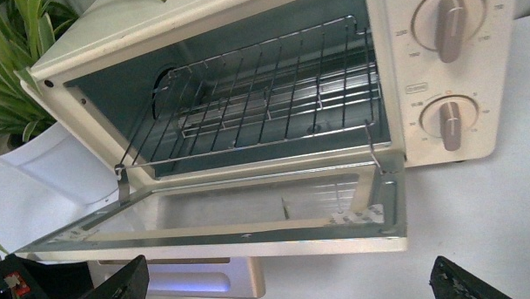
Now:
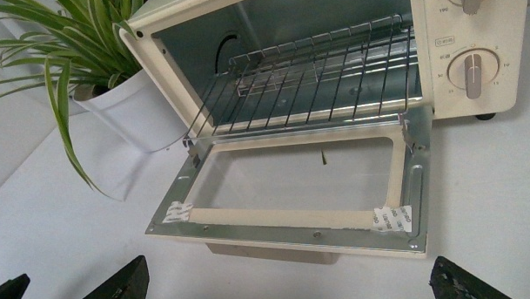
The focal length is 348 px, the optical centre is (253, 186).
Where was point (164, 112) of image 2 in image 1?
[97, 161]
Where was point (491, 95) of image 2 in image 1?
[469, 142]
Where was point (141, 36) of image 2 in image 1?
[51, 85]
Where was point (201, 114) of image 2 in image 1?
[139, 167]
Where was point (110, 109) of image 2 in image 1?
[29, 163]
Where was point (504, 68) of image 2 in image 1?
[483, 115]
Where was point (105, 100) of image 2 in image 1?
[22, 155]
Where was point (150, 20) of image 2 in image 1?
[59, 69]
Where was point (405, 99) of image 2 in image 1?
[372, 147]
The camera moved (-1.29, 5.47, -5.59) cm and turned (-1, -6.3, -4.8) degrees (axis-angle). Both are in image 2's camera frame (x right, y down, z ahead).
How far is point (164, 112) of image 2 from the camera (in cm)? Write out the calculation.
In image 1: (97, 161)
Lens distortion: small
Corrected for the turn = (97, 161) rotated by (1, 6.3, 4.8) degrees = (143, 145)
Shift in y = 145 - 112 = 33 px
Pixels from centre = 145 - 186 = -41 px
Depth = (focal length · move down - pixels from centre · move ahead) / shift = (348 · 5.47 - (-41) · (-5.59)) / 33 = (1903.56 - 229.19) / 33 = 1674.37 / 33 = 50.7 cm
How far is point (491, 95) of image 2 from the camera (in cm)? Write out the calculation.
In image 1: (469, 142)
Lens distortion: small
Corrected for the turn = (469, 142) rotated by (1, 6.3, 4.8) degrees = (530, 153)
Shift in y = 153 - 95 = 58 px
Pixels from centre = 153 - 186 = -33 px
Depth = (focal length · move down - pixels from centre · move ahead) / shift = (348 · 5.47 - (-33) · (-5.59)) / 58 = (1903.56 - 184.47) / 58 = 1719.09 / 58 = 29.6 cm
